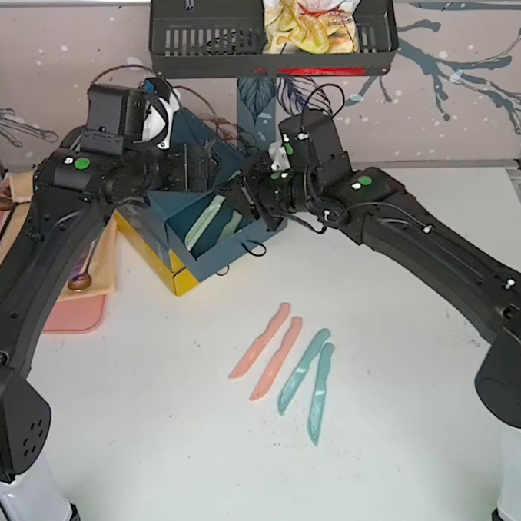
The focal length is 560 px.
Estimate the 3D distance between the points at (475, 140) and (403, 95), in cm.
21.0
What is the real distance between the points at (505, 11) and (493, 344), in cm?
76.7
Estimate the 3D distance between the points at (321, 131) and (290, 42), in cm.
28.2
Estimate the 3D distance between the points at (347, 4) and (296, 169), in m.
0.332
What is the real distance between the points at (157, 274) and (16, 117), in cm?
46.9
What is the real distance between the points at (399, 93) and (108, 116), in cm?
75.6
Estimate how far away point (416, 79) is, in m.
1.141
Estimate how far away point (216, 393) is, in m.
0.911
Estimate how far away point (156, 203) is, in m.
0.871
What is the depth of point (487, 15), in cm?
104.8
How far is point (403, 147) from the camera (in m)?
1.244
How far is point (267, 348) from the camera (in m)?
0.959
